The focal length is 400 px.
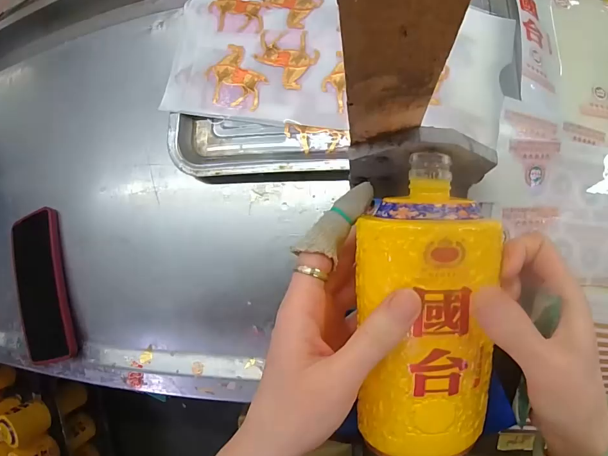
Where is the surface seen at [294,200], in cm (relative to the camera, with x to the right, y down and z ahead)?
(-0.8, -2.4, 34.8)

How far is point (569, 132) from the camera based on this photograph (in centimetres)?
29.9

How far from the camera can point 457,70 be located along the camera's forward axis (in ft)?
1.075

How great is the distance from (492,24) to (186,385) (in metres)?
0.466

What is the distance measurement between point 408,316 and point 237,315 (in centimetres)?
19.9

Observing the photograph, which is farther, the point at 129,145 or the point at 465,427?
the point at 129,145

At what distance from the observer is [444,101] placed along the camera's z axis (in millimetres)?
326

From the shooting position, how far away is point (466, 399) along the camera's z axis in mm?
196

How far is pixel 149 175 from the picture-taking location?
1.218 ft

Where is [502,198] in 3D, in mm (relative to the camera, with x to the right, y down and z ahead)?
(167, -28, 307)

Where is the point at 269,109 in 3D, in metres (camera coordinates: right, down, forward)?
(-0.034, -0.109, 0.354)

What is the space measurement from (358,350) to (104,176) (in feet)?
1.084

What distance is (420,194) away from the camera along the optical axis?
0.226 meters

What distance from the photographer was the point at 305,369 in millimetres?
190

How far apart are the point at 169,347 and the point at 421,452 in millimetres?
254

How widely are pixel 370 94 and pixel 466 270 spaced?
98 millimetres

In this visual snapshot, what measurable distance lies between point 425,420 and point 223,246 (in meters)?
0.231

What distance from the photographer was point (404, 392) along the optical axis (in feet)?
0.656

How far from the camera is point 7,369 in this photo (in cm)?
84.2
